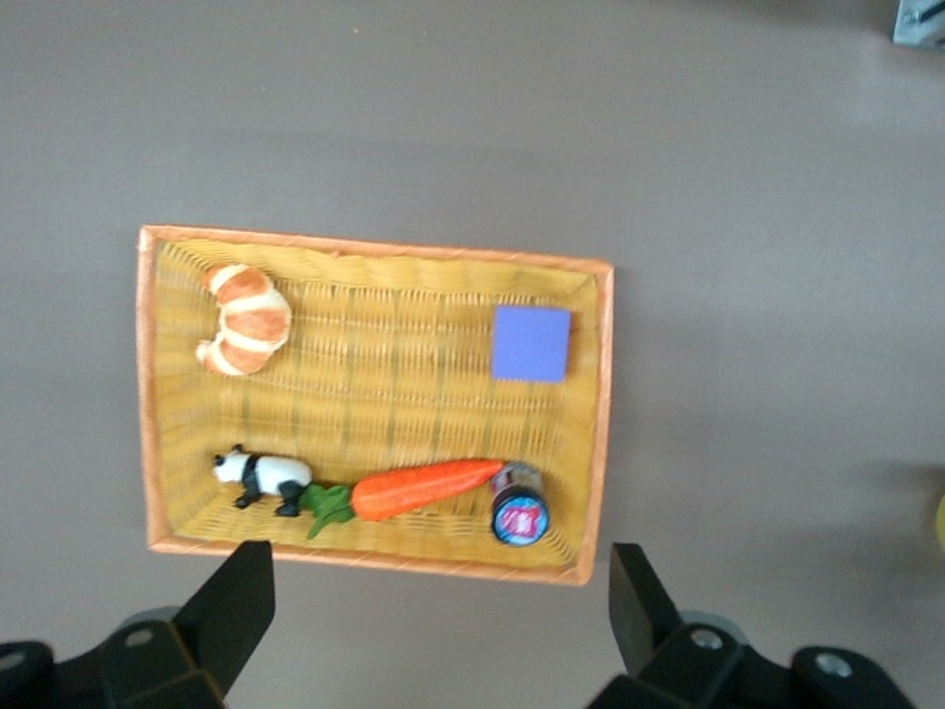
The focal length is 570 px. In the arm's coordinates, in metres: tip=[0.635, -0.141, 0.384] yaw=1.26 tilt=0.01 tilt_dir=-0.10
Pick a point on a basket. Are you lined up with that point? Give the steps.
Basket: at (378, 383)
Spot straight below the gripper: (466, 387)
Offset right in the picture ~ -0.084 m
Offset up in the picture ~ 0.006 m
Picture right, in the arm's axes = (cos(yaw), sin(yaw)) = (cos(1.26), sin(1.26)) = (0.306, 0.952)
Picture up, in the arm's axes = (-sin(yaw), cos(yaw)) = (-0.952, 0.306)
Move = offset right * picture right + offset up * picture up = -0.084 * (0.306, 0.952) + 0.006 * (-0.952, 0.306) = (-0.031, -0.078) m
Goal = tip + move = (0.635, -0.141) + (-0.031, -0.078) = (0.604, -0.219) m
Length of the move = sqrt((-0.031)**2 + (-0.078)**2) = 0.084 m
Lined up (within 0.02 m)? 0.084 >= 0.02, so no
